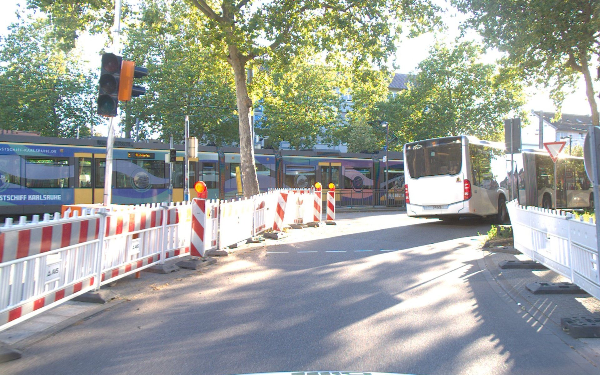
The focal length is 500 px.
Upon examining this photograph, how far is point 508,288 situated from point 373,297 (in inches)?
90.4

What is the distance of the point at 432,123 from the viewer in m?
53.3

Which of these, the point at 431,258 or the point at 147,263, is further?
the point at 431,258

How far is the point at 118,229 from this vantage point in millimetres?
6807

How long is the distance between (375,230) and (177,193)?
37.4ft

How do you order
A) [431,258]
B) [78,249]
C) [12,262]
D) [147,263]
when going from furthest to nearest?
[431,258], [147,263], [78,249], [12,262]

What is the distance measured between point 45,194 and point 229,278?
51.1ft

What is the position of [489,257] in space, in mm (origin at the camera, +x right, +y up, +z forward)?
(4048, -1522, 11082)

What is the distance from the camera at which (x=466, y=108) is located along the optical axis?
51541 millimetres

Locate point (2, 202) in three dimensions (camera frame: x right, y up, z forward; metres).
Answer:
(-11.81, -0.66, 19.67)

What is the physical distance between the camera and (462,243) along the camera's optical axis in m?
13.6

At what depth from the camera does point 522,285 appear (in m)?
7.98

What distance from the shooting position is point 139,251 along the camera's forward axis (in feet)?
24.6

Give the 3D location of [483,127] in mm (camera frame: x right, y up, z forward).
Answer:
(17996, 5453, 50879)

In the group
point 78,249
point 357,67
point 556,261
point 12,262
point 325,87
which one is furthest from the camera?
point 325,87

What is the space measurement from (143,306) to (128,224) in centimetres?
131

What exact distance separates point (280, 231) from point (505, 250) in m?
5.74

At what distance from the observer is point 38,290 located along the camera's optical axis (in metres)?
5.01

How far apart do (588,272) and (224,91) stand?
4008 centimetres

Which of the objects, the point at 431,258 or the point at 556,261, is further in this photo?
the point at 431,258

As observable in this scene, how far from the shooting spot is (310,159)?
93.2ft

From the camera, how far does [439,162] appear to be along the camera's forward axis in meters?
17.7

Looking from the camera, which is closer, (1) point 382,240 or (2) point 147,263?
(2) point 147,263
